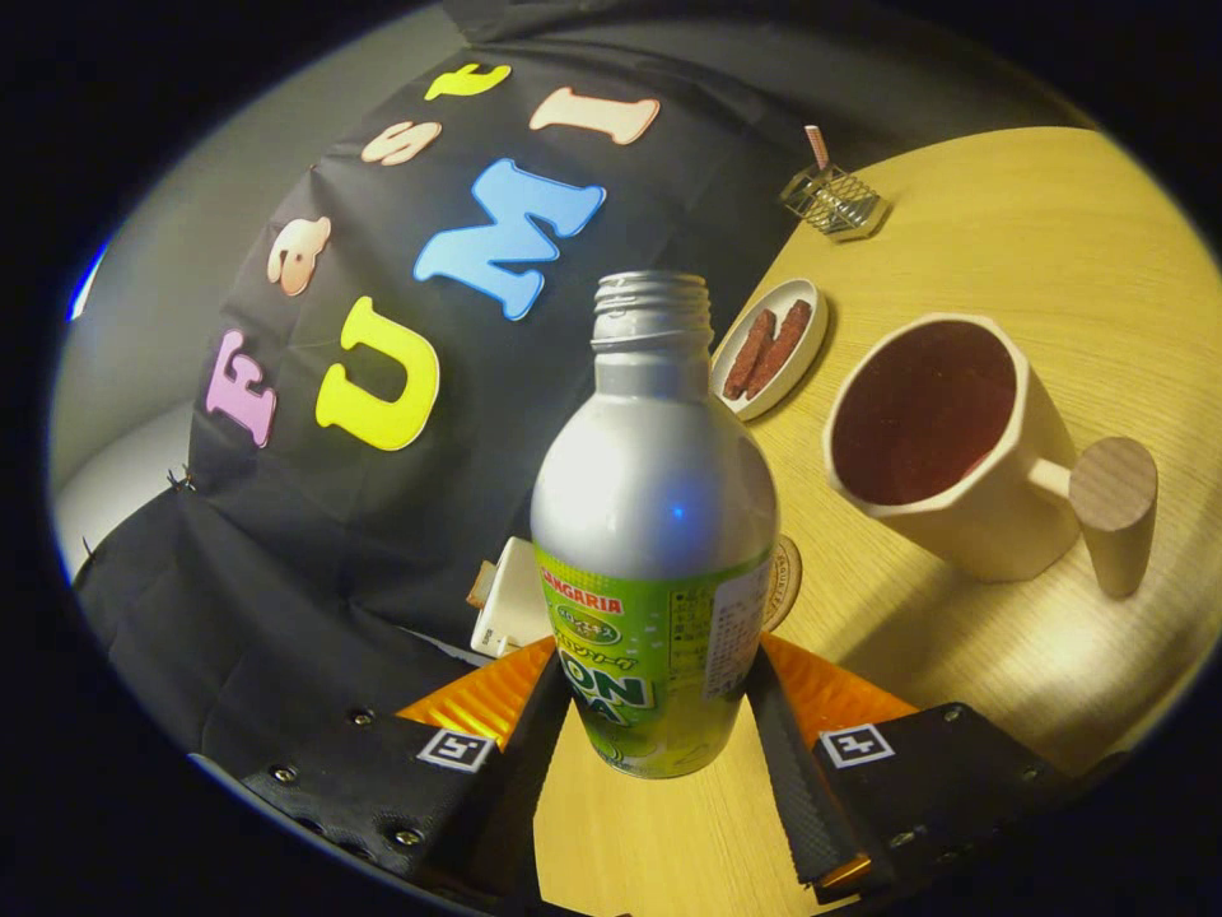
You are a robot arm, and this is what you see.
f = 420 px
**Give the depth of the small white oval dish at <772, 348> relative to the camera. Answer in a sentence.**
The distance between the lens and the small white oval dish at <772, 348> is 43.2cm.

**How wide does the hand have to open to take the silver bottle at <653, 511>? Answer in a sentence.**
To fit around the silver bottle at <653, 511>, the fingers should spread 5.6cm.

**If you stretched a string from the small white oval dish at <772, 348> straight to the silver bottle at <653, 511>, how long would it be? Answer in a sentence.**
The 3D distance between the small white oval dish at <772, 348> and the silver bottle at <653, 511> comes to 41.0cm.

